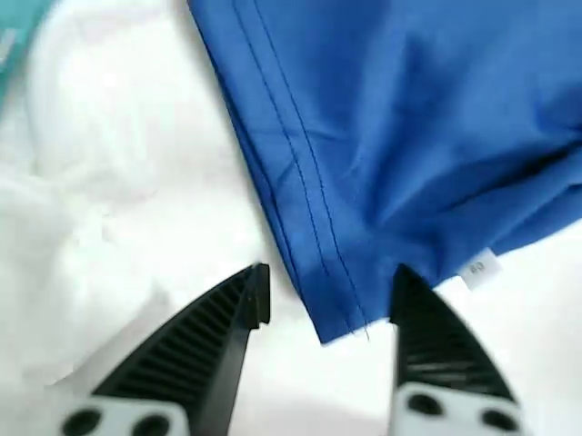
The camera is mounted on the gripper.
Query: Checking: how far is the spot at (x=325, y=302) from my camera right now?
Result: 0.170 m
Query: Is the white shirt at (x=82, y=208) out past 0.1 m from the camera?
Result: Yes
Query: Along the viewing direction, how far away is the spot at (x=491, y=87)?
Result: 0.143 m
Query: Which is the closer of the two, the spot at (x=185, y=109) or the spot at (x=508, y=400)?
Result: The spot at (x=508, y=400)
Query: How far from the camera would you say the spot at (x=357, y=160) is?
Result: 0.151 m
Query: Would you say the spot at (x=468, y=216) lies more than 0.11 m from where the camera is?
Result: Yes
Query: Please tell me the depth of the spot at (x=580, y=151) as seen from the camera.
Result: 0.149 m
